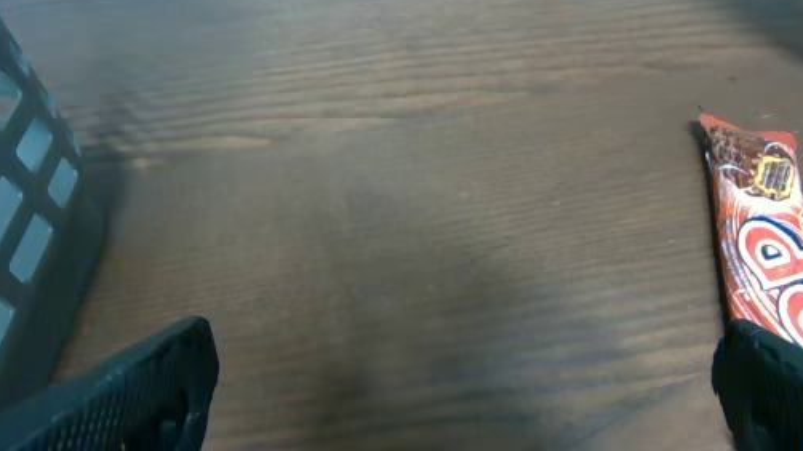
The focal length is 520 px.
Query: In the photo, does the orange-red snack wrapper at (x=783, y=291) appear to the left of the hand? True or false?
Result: false
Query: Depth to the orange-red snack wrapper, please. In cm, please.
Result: About 21.5 centimetres.
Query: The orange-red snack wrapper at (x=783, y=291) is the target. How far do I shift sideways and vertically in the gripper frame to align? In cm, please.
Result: Right: 13.5 centimetres, down: 7.0 centimetres.
